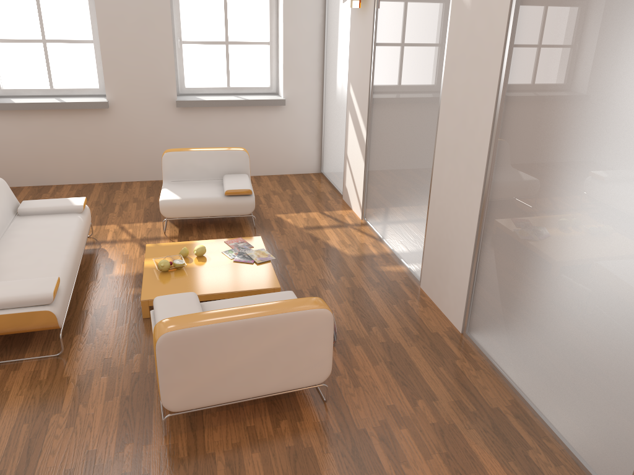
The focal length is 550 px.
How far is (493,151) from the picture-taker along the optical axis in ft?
10.8

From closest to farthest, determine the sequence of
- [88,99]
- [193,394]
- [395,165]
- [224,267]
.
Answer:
[193,394] → [224,267] → [395,165] → [88,99]

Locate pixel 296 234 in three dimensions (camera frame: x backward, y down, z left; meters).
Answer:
(-5.43, -0.03, 0.20)

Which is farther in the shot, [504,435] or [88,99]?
[88,99]

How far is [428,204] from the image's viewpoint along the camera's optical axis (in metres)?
4.23

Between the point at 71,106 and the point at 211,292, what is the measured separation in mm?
3659

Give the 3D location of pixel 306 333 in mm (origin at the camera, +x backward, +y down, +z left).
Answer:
(-2854, 500, 56)

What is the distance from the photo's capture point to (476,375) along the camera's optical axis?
3408mm

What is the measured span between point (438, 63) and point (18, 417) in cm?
347

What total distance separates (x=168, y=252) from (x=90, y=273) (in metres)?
0.66

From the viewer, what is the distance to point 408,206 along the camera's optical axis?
183 inches

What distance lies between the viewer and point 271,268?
437 cm

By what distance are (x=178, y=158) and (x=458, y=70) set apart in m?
3.19

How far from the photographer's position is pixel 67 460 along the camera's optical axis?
2.70m

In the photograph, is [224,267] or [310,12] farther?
[310,12]

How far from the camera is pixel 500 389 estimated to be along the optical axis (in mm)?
3281

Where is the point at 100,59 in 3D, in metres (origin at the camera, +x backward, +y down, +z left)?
(-6.58, -2.14, 2.59)

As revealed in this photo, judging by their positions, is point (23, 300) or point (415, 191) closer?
point (23, 300)

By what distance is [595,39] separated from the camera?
2449 millimetres

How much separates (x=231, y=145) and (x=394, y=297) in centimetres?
362

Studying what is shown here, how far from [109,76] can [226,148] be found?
1.79 metres

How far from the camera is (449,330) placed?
387cm

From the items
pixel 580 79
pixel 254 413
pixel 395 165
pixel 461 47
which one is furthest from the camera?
pixel 395 165
